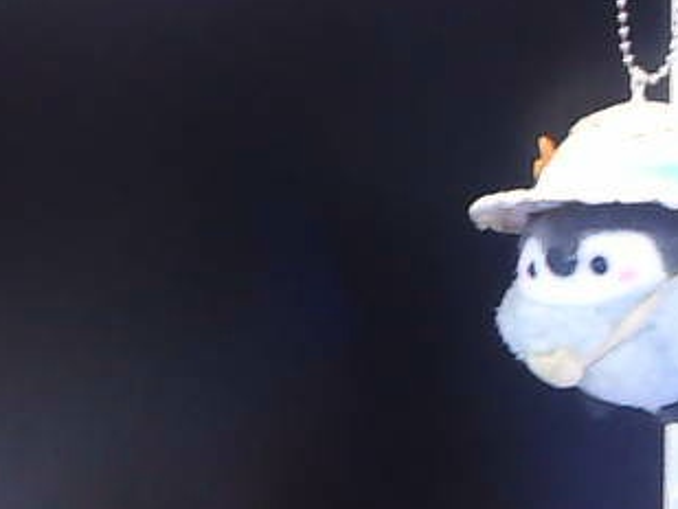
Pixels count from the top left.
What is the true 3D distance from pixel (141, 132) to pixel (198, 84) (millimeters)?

Straight line: 27 millimeters.

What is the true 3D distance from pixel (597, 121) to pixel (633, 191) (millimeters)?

Straight line: 30 millimeters.

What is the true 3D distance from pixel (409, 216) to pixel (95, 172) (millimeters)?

Straight line: 105 millimeters.

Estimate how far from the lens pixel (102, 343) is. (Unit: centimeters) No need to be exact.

Close to 35 centimeters.

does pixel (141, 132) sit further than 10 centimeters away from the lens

Yes

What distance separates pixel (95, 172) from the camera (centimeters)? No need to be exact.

That's 32 centimeters.

